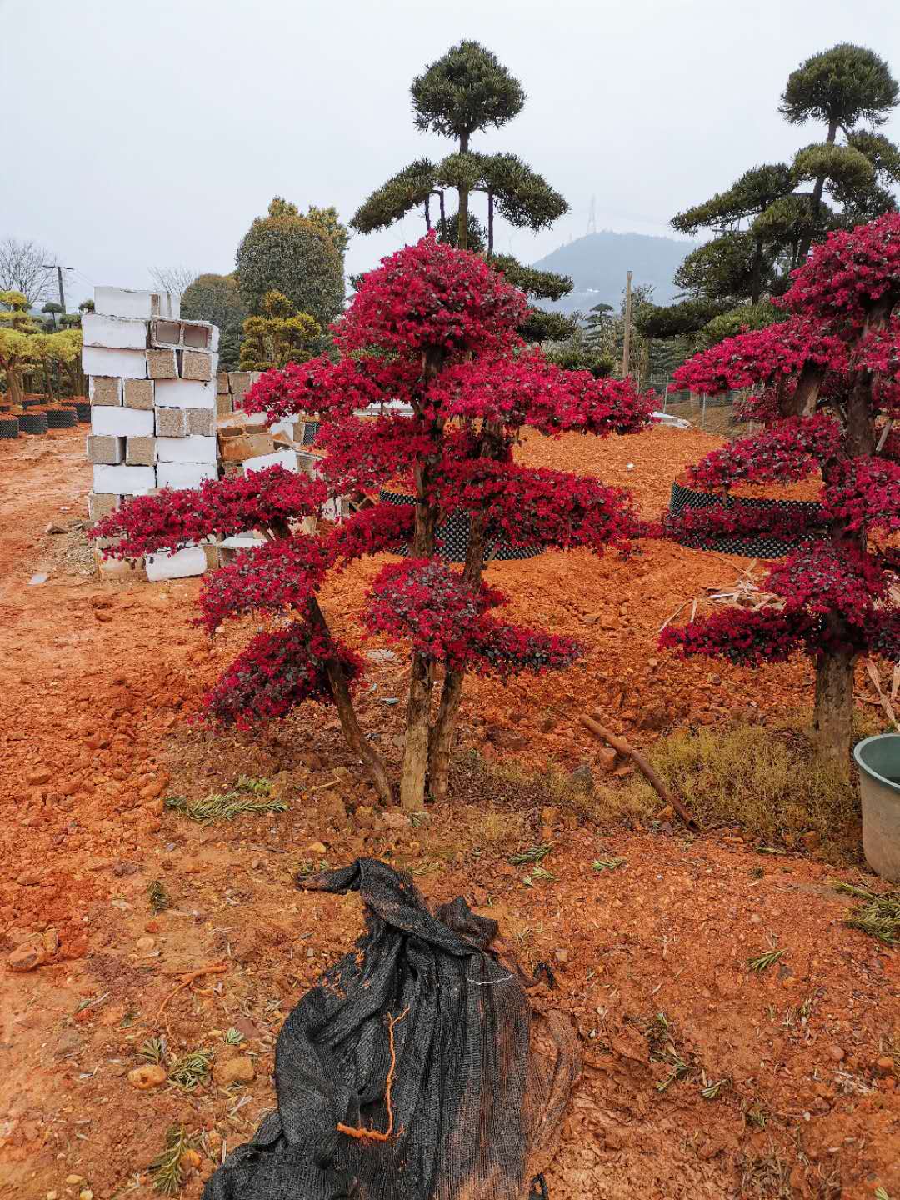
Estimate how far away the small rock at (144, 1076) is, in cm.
288.3
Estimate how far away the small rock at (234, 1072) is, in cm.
297.7
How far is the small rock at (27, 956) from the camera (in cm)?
344.5
